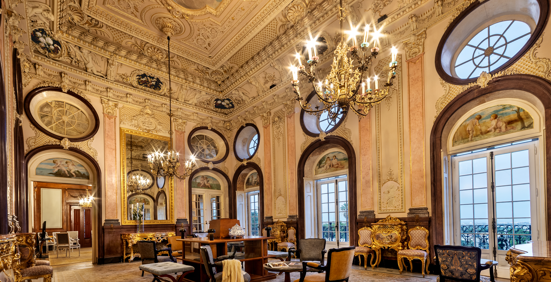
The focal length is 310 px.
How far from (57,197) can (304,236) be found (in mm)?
14423

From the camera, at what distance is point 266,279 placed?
20.6 ft

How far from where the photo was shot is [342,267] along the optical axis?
4.13 meters

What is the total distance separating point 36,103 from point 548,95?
1210cm

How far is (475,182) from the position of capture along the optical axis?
646 centimetres

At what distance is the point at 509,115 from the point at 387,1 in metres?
3.53

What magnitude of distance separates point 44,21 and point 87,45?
1.62 metres

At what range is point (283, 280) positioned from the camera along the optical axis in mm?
6254

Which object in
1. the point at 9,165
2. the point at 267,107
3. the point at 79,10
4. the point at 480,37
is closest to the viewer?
the point at 9,165

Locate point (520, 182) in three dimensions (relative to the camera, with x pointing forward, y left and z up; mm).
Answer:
(5777, -4502, -757)

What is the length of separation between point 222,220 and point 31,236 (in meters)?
3.21

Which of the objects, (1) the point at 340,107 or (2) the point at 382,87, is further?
(2) the point at 382,87

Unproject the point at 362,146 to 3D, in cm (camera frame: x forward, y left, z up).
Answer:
(834, -230, -15)

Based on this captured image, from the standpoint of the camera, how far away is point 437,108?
6875 mm

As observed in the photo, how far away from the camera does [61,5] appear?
24.2ft

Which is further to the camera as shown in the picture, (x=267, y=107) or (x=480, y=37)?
(x=267, y=107)

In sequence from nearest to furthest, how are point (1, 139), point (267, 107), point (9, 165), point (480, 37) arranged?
1. point (1, 139)
2. point (9, 165)
3. point (480, 37)
4. point (267, 107)

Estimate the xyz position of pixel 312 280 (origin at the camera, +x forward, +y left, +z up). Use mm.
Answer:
(4227, -493, -1868)

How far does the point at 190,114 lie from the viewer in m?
12.4

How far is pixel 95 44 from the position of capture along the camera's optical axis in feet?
30.1

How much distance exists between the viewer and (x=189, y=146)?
1217cm

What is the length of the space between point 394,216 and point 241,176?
689cm

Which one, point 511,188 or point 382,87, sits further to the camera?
point 382,87
